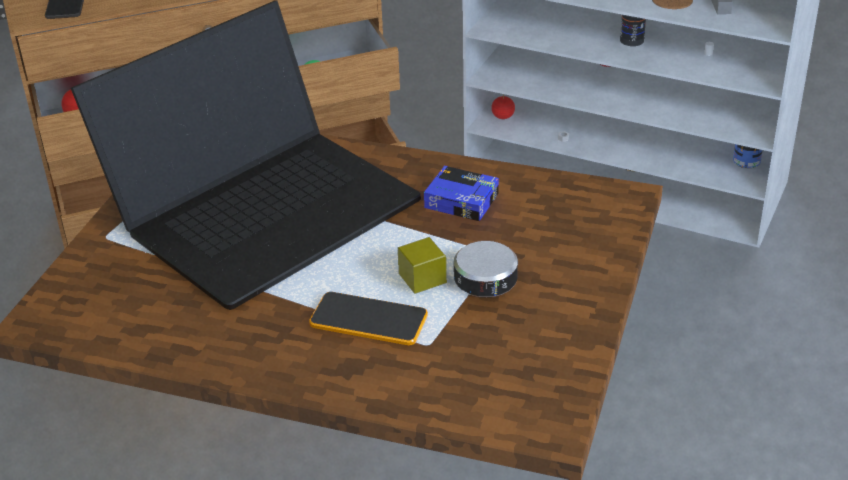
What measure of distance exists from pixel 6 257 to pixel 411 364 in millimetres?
1824

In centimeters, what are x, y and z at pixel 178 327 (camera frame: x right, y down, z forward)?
(-31.8, 11.3, 164.8)

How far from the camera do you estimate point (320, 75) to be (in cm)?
286.6

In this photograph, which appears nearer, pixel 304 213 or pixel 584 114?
pixel 304 213

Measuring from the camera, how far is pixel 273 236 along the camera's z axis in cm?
177.7

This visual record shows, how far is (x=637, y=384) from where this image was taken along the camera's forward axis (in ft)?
8.827

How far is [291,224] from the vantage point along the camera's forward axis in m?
1.798

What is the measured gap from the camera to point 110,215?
1.848 metres

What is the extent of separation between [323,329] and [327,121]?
1.473 m

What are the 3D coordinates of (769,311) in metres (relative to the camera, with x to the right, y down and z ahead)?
(0.777, 0.161, 2.864)

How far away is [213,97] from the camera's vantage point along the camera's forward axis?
1.857m

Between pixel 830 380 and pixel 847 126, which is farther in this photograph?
pixel 847 126

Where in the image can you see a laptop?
(230, 160)

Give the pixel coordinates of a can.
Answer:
(485, 269)

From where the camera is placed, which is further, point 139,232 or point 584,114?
point 584,114

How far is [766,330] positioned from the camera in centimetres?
281.4

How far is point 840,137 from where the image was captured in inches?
134.53

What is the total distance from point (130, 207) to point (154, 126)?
0.120 metres

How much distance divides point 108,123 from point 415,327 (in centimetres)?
52.2
